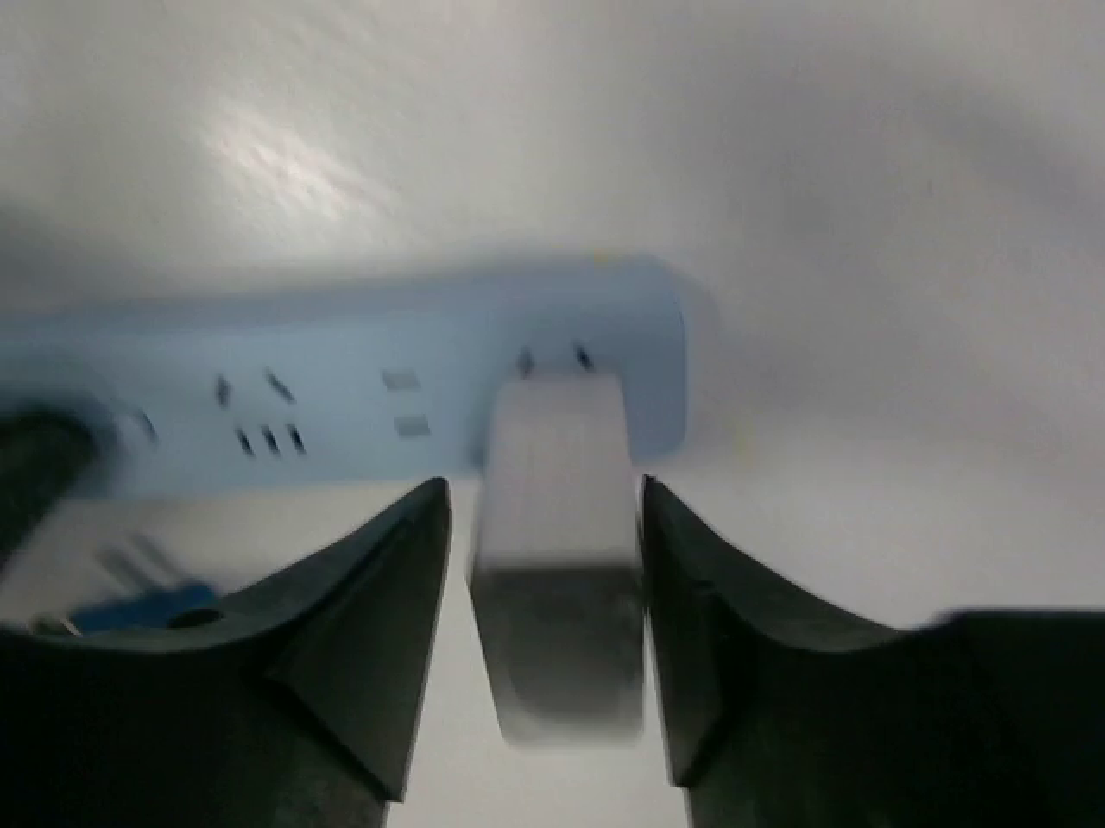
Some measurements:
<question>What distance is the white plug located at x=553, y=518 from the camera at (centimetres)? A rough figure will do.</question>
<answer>11 cm</answer>
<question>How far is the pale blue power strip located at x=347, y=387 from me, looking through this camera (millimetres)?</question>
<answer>153 mm</answer>
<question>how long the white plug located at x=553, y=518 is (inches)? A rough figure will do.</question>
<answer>3 in</answer>
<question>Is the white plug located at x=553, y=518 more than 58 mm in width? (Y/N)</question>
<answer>N</answer>
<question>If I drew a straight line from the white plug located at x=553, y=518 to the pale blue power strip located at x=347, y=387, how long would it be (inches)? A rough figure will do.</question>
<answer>3 in</answer>
